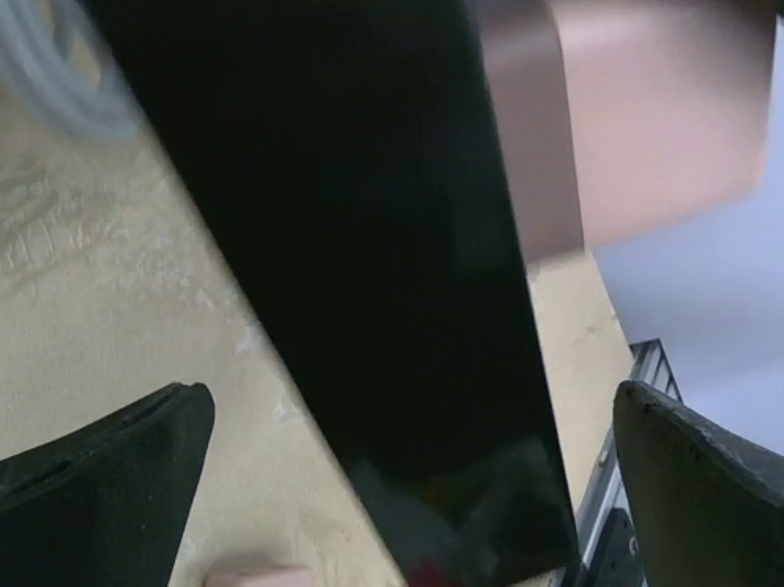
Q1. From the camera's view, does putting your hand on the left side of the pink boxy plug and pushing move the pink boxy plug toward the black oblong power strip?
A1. no

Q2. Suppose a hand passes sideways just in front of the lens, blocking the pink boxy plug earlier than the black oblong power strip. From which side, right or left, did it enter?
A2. right

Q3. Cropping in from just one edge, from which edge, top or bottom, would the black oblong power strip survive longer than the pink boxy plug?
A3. top

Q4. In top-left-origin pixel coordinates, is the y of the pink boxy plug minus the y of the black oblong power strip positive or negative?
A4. negative

